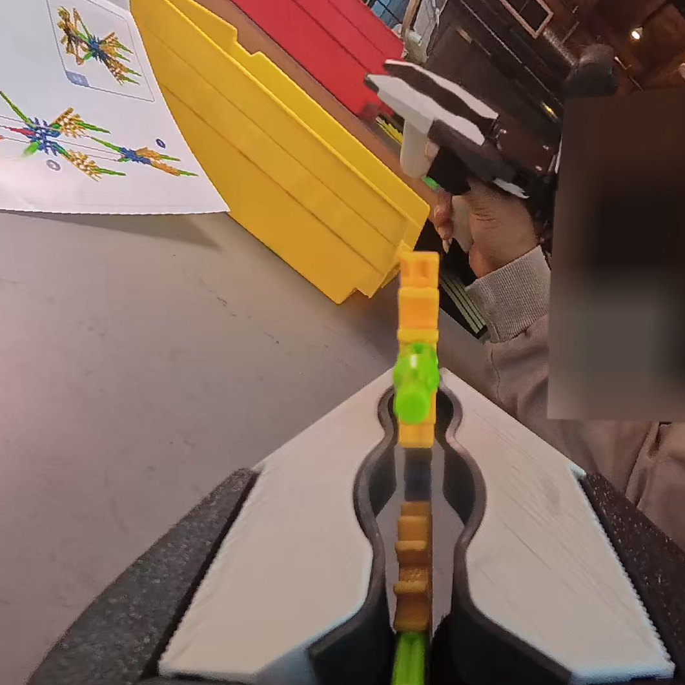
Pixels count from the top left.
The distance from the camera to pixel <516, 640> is 5.9 centimeters.
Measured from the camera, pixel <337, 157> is 45.0 centimeters away.
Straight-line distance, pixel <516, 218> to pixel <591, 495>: 39.9 centimeters.
